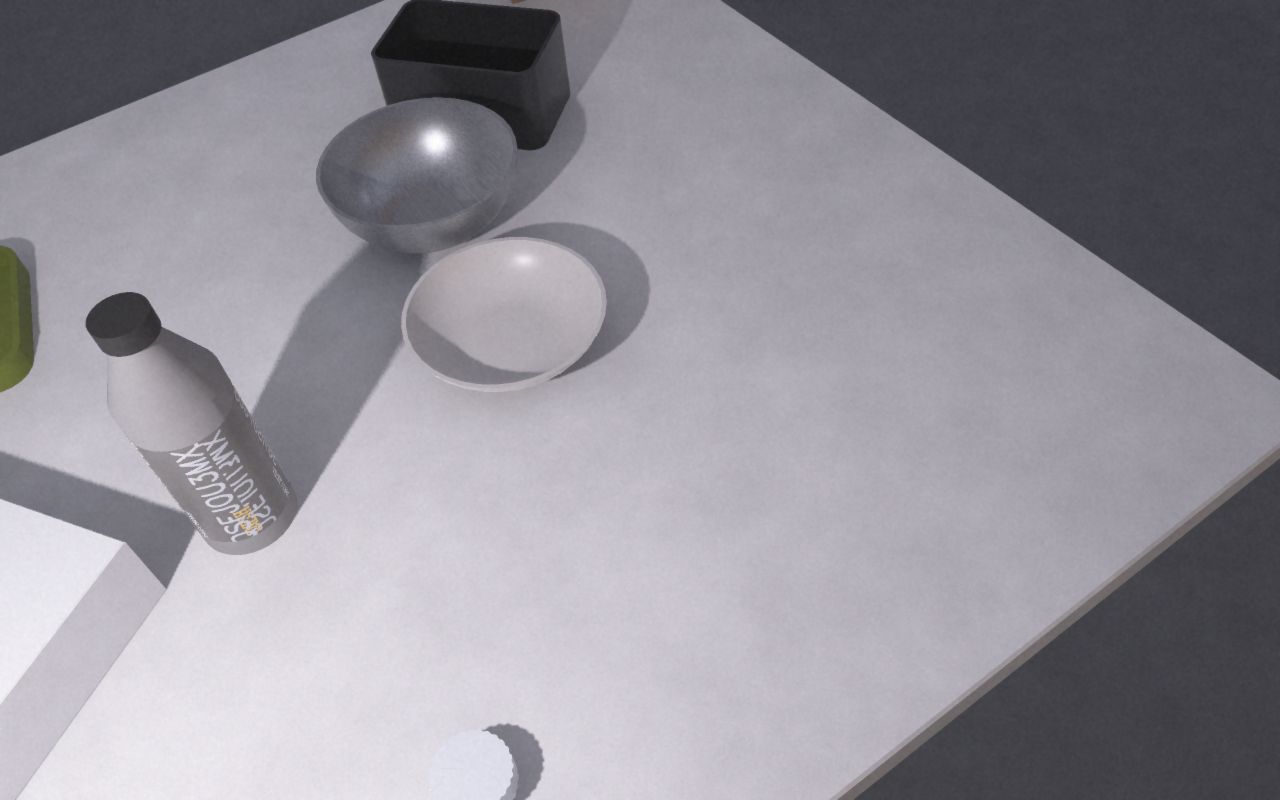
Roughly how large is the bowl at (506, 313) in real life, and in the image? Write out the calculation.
Physical size ≈ 13.4 cm
Endpoints: (404, 339), (604, 289)
Size in pixels = sqrt((604 - 404)^2 + (339 - 289)^2) = 206 px
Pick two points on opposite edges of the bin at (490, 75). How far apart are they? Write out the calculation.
Physical size ≈ 15.1 cm
Endpoints: (374, 65), (568, 82)
Size in pixels = sqrt((568 - 374)^2 + (82 - 65)^2) = 195 px
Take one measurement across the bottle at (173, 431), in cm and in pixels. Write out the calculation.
Physical size ≈ 5.7 cm
Endpoints: (141, 455), (234, 387)
Size in pixels = sqrt((234 - 141)^2 + (455 - 387)^2) = 115 px
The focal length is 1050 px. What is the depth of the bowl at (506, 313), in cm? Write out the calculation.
Distance = focal length * physical size / size in pixels = 1050 * 13.4 / 206 = 68.3 cm
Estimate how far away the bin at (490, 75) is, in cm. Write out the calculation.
Distance = focal length * physical size / size in pixels = 1050 * 15.1 / 195 = 81.3 cm
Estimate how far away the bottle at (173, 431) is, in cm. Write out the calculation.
Distance = focal length * physical size / size in pixels = 1050 * 5.7 / 115 = 52.0 cm
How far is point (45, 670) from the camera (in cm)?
53.2
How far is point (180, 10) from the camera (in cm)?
221.4
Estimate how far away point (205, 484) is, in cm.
56.1
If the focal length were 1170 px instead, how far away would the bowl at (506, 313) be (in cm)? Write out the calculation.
Distance = focal length * physical size / size in pixels = 1170 * 13.4 / 206 = 76.1 cm
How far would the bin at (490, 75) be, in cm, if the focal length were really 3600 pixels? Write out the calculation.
Distance = focal length * physical size / size in pixels = 3600 * 15.1 / 195 = 278.8 cm
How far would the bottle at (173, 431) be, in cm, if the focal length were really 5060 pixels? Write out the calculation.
Distance = focal length * physical size / size in pixels = 5060 * 5.7 / 115 = 250.8 cm
